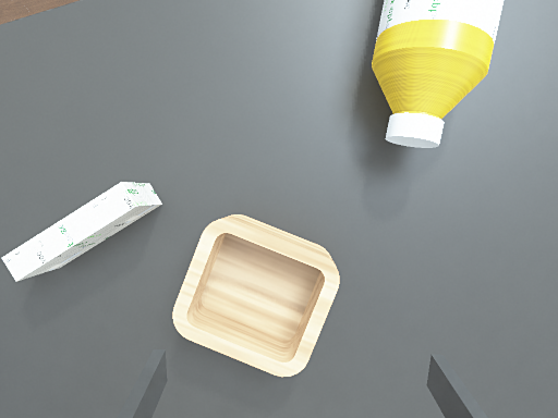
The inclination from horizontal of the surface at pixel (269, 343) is 90 degrees.
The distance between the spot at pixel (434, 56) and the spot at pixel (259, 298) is 176 mm.
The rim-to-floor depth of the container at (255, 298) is 32 mm.
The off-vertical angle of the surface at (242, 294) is 90 degrees.
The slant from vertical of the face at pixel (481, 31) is 61 degrees.
